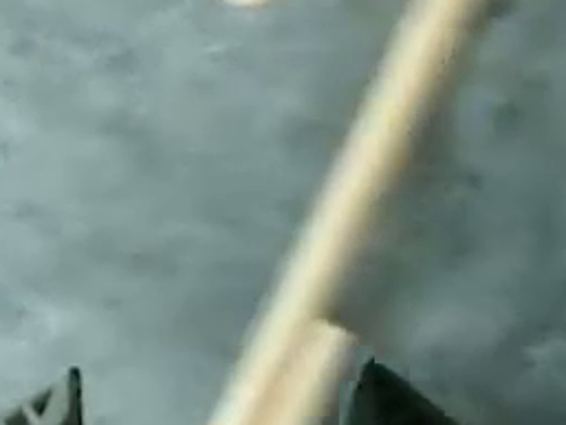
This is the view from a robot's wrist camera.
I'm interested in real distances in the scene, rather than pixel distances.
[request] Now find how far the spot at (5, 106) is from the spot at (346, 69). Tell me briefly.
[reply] About 5.0cm apart.
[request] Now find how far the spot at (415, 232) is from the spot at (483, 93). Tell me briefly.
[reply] About 2.0cm apart.
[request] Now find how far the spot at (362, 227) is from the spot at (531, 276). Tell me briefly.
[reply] About 2.2cm apart.
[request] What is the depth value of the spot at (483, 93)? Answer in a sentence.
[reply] It's about 13.3cm away.
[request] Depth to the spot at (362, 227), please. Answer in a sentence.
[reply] The camera is 13.4cm from the spot at (362, 227).
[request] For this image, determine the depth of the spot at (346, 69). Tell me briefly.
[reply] Maybe 13.5cm.
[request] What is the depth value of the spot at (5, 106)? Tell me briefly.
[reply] About 14.4cm from the camera.
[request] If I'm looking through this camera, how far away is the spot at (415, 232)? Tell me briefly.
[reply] Approximately 13.5cm.
